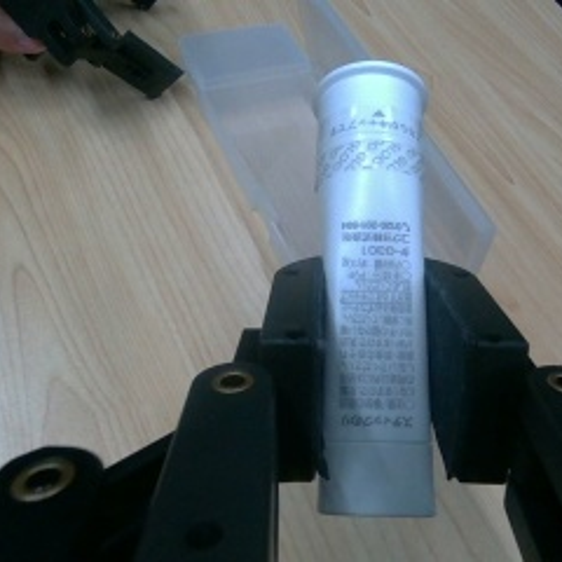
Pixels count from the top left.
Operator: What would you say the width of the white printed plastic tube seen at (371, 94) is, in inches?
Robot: Around 0.7 in across.
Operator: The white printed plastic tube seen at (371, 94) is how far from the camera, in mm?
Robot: Looks like 112 mm.
